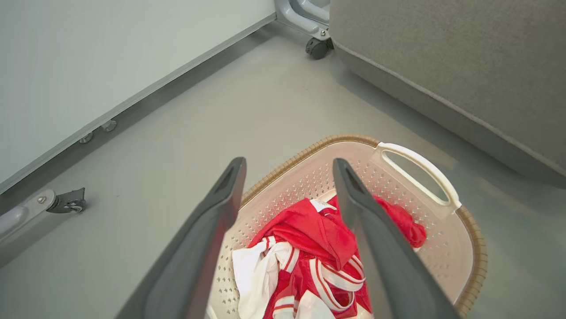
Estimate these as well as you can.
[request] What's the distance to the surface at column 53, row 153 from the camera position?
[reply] The depth of the surface at column 53, row 153 is 47.0 centimetres.
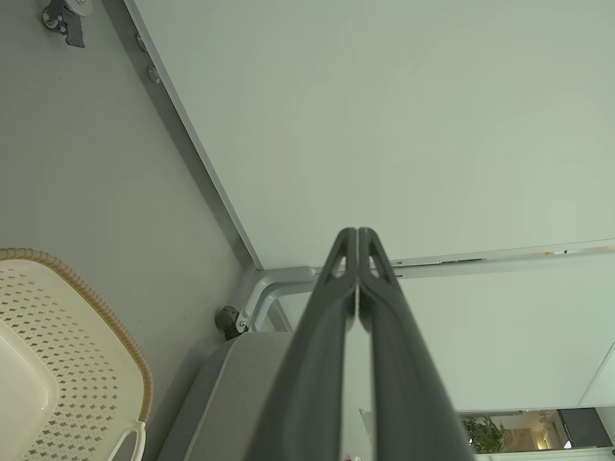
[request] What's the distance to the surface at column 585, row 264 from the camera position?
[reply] The depth of the surface at column 585, row 264 is 74.9 centimetres.
